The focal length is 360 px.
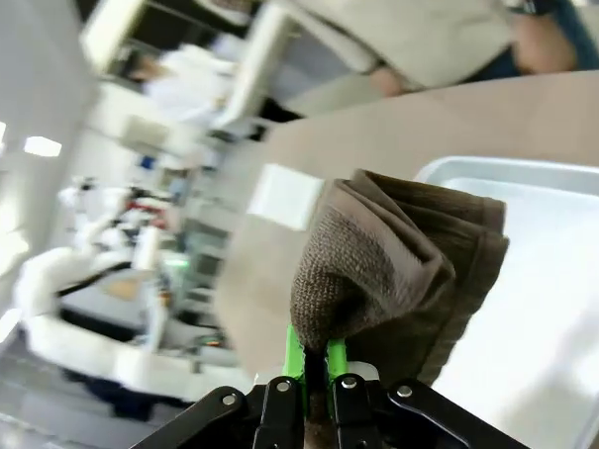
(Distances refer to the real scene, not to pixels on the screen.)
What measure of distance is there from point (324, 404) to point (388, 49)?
51.2cm

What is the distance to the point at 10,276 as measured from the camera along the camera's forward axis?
10.752 feet

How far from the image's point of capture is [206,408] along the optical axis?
87 mm

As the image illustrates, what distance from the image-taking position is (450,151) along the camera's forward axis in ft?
1.382

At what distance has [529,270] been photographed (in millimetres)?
284

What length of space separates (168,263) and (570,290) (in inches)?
91.41

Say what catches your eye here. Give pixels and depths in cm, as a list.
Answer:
- cloth [401,269]: 11.1 cm

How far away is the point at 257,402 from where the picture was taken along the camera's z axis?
0.313ft

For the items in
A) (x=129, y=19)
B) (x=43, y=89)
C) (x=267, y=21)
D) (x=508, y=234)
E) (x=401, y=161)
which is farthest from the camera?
(x=129, y=19)

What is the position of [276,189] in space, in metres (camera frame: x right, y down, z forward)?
(-0.044, -0.069, 0.705)

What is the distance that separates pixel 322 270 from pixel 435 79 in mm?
489

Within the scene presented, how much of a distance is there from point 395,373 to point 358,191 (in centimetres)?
7.6

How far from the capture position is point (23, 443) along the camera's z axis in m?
2.136

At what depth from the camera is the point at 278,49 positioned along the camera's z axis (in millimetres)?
1767

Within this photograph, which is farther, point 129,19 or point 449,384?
point 129,19

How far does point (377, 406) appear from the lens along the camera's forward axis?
0.091m

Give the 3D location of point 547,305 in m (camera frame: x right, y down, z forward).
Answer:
(0.214, 0.068, 0.256)

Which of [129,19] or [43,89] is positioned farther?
[129,19]
